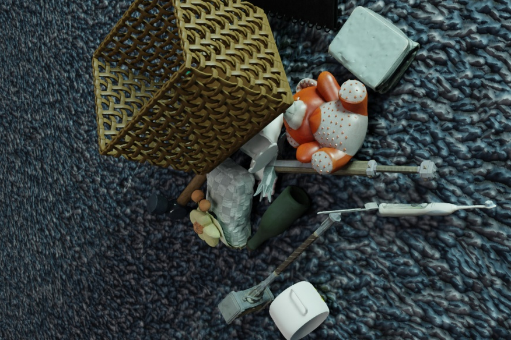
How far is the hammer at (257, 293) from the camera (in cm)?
97.4
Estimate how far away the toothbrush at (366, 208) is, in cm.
83.0
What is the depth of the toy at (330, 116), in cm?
91.4
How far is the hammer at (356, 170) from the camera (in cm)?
91.2
